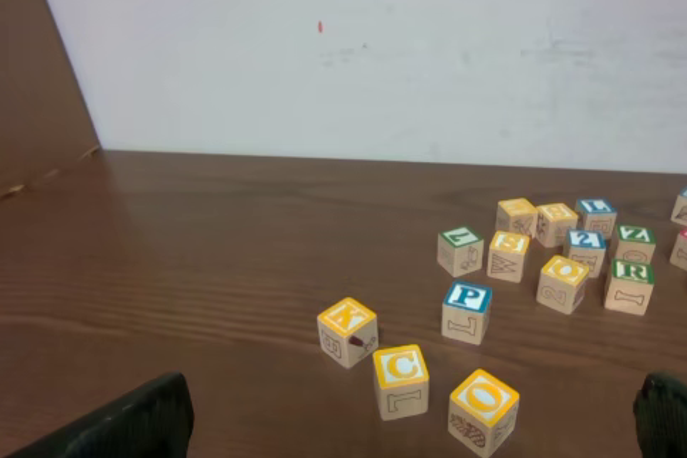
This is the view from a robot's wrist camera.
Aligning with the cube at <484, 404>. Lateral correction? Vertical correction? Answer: Right 4.1 cm, down 12.2 cm
